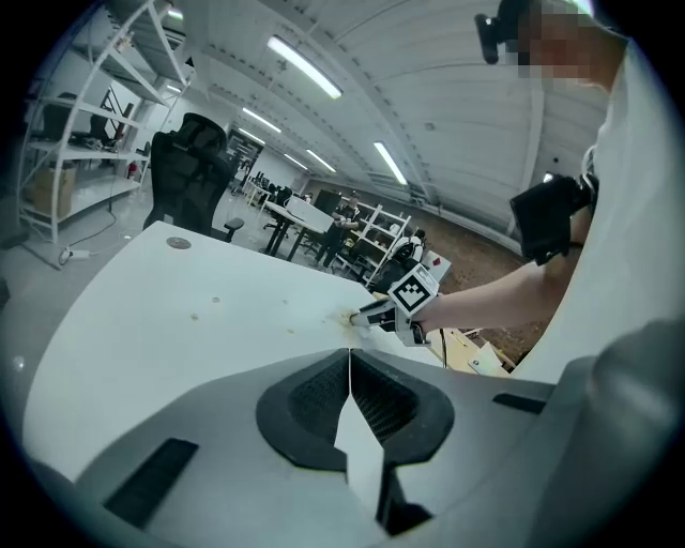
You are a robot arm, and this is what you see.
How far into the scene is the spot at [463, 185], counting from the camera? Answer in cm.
The camera is 246.9 centimeters from the spot at [463, 185].
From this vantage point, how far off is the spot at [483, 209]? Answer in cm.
It's 264.6 centimeters away.
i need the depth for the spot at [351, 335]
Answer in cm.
Around 36.1 centimeters.
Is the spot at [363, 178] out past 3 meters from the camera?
yep
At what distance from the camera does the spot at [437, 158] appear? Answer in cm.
I'd say 230.2 centimeters.
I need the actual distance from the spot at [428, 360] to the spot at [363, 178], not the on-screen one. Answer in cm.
Approximately 545.7 centimeters.
